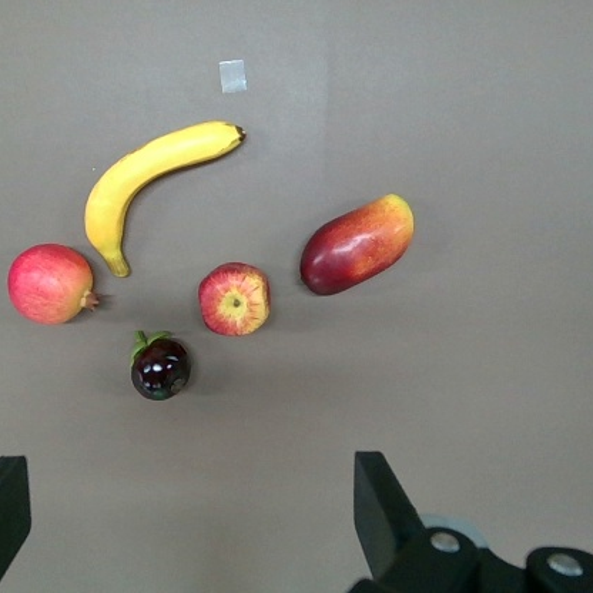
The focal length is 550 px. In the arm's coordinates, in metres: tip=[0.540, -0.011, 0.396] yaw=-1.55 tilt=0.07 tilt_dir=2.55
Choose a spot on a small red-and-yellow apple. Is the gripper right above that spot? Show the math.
Small red-and-yellow apple: pixel (233, 292)
Spot straight below the gripper: (234, 267)
Error right in the image: about -0.001 m
Error up in the image: about -0.021 m
Image right, in the arm's axes = (cos(yaw), sin(yaw)) = (cos(-1.55), sin(-1.55)) = (0.021, -1.000)
Image up, in the arm's axes = (-sin(yaw), cos(yaw)) = (1.000, 0.021)
Move = error right * image right + error up * image up = -0.001 * (0.021, -1.000) + (-0.021) * (1.000, 0.021) = (-0.021, 0.001) m
Goal = tip + move = (0.540, -0.011) + (-0.021, 0.001) = (0.519, -0.010) m
Distance to move = sqrt((-0.021)^2 + 0.001^2) = 0.021 m
Lined up (within 0.02 m)? 0.021 >= 0.02, so no
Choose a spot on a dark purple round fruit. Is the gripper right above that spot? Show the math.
Dark purple round fruit: pixel (160, 365)
Spot straight below the gripper: (234, 267)
Error right in the image: about -0.073 m
Error up in the image: about -0.094 m
Image right, in the arm's axes = (cos(yaw), sin(yaw)) = (cos(-1.55), sin(-1.55)) = (0.021, -1.000)
Image up, in the arm's axes = (-sin(yaw), cos(yaw)) = (1.000, 0.021)
Move = error right * image right + error up * image up = -0.073 * (0.021, -1.000) + (-0.094) * (1.000, 0.021) = (-0.096, 0.071) m
Goal = tip + move = (0.540, -0.011) + (-0.096, 0.071) = (0.444, 0.060) m
Distance to move = sqrt((-0.096)^2 + 0.071^2) = 0.119 m
Lined up (within 0.02 m)? 0.119 >= 0.02, so no
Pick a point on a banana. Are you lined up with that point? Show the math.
Banana: pixel (201, 143)
Spot straight below the gripper: (234, 267)
Error right in the image: about -0.030 m
Error up in the image: about 0.116 m
Image right, in the arm's axes = (cos(yaw), sin(yaw)) = (cos(-1.55), sin(-1.55)) = (0.021, -1.000)
Image up, in the arm's axes = (-sin(yaw), cos(yaw)) = (1.000, 0.021)
Move = error right * image right + error up * image up = -0.030 * (0.021, -1.000) + 0.116 * (1.000, 0.021) = (0.115, 0.032) m
Goal = tip + move = (0.540, -0.011) + (0.115, 0.032) = (0.655, 0.021) m
Distance to move = sqrt(0.115^2 + 0.032^2) = 0.119 m
Lined up (within 0.02 m)? 0.119 >= 0.02, so no
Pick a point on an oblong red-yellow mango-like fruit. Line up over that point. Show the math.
Oblong red-yellow mango-like fruit: pixel (365, 240)
Spot straight below the gripper: (234, 267)
Error right in the image: about 0.119 m
Error up in the image: about 0.025 m
Image right, in the arm's axes = (cos(yaw), sin(yaw)) = (cos(-1.55), sin(-1.55)) = (0.021, -1.000)
Image up, in the arm's axes = (-sin(yaw), cos(yaw)) = (1.000, 0.021)
Move = error right * image right + error up * image up = 0.119 * (0.021, -1.000) + 0.025 * (1.000, 0.021) = (0.027, -0.118) m
Goal = tip + move = (0.540, -0.011) + (0.027, -0.118) = (0.567, -0.129) m
Distance to move = sqrt(0.027^2 + (-0.118)^2) = 0.121 m
Lined up before the move (within 0.02 m)? 0.121 >= 0.02, so no
